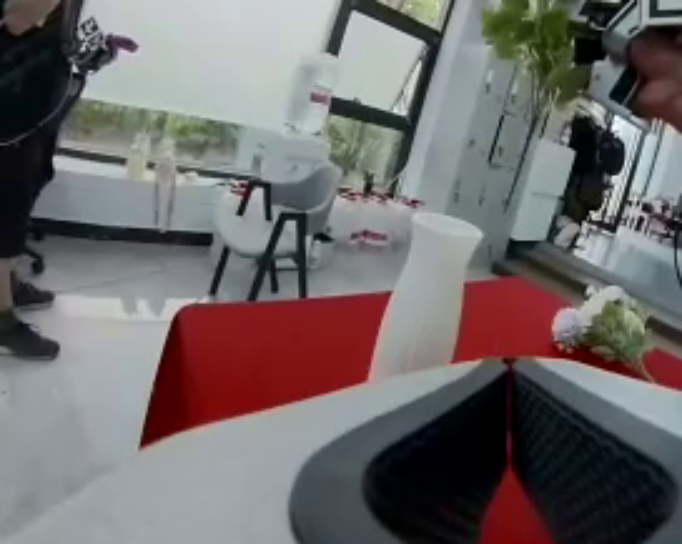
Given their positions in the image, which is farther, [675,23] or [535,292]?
[535,292]

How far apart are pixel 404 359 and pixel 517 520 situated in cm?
19.9

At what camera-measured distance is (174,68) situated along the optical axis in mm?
2473

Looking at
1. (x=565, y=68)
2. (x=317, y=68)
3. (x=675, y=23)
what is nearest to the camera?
(x=675, y=23)

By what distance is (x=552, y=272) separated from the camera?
10.042 ft

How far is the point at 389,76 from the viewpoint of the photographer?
301.3 centimetres

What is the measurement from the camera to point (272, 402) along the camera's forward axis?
477 millimetres

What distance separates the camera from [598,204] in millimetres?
3251

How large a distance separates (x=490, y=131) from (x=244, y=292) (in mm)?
2057

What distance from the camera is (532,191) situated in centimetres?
308.1

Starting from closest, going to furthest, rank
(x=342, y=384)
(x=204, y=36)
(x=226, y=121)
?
1. (x=342, y=384)
2. (x=204, y=36)
3. (x=226, y=121)

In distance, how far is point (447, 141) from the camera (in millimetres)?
2782

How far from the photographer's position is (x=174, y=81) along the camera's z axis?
2.521m

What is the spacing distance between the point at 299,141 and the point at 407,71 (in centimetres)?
144.9

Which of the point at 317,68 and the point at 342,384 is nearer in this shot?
the point at 342,384

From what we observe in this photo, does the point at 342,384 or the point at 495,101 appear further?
the point at 495,101

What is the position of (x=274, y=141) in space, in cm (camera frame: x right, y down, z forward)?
(-43.3, -76.4, 235.0)

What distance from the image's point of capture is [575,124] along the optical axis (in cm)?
302.1

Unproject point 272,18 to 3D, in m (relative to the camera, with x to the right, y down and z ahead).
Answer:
(-0.626, -1.731, 2.488)

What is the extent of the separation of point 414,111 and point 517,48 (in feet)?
10.135

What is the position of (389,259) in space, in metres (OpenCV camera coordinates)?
(0.376, -0.094, 3.088)

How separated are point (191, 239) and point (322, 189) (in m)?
1.172

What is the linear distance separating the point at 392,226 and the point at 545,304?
85.51 inches
